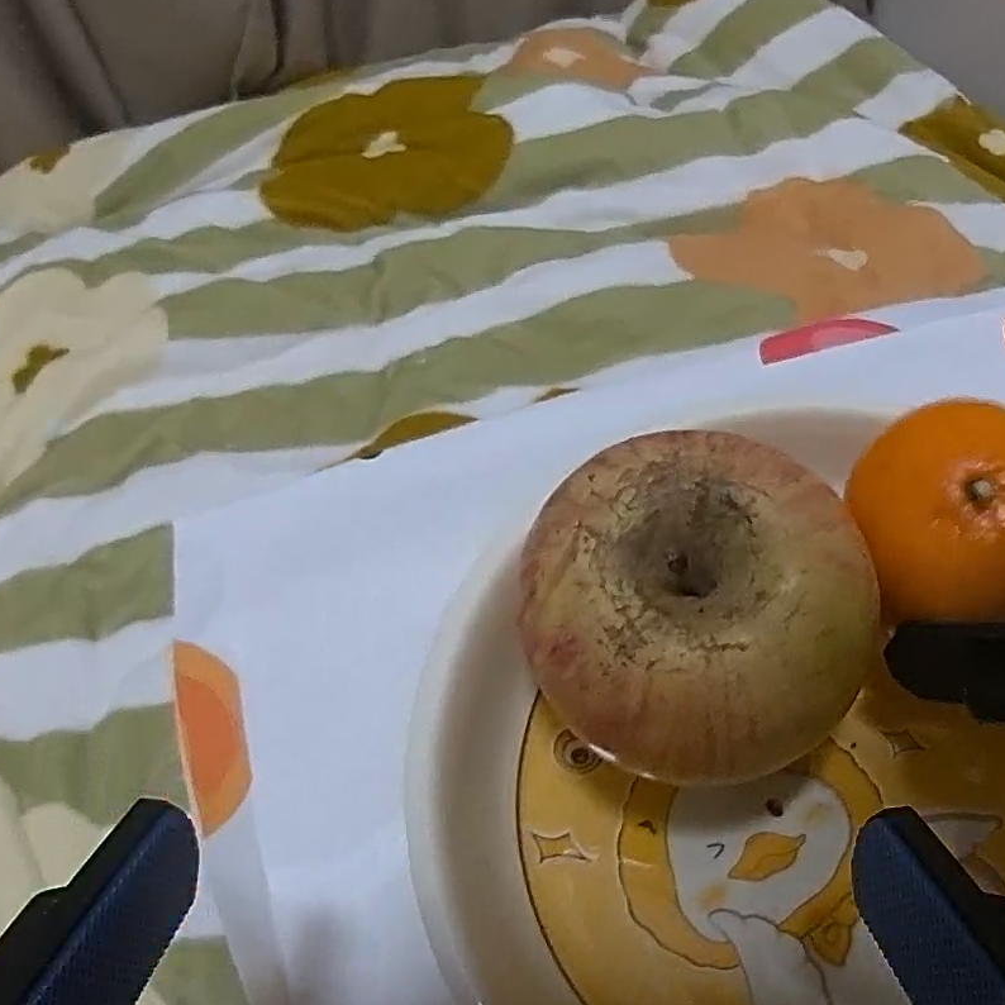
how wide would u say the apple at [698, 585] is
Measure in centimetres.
Approx. 6.6 cm.
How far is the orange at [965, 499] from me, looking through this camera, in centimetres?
Approx. 14.1 cm.
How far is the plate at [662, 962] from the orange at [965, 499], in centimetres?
Approx. 11.4 cm.
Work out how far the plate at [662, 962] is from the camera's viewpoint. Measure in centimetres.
Approx. 14.8 cm.
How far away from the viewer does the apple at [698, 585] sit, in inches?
Approx. 5.2 in.
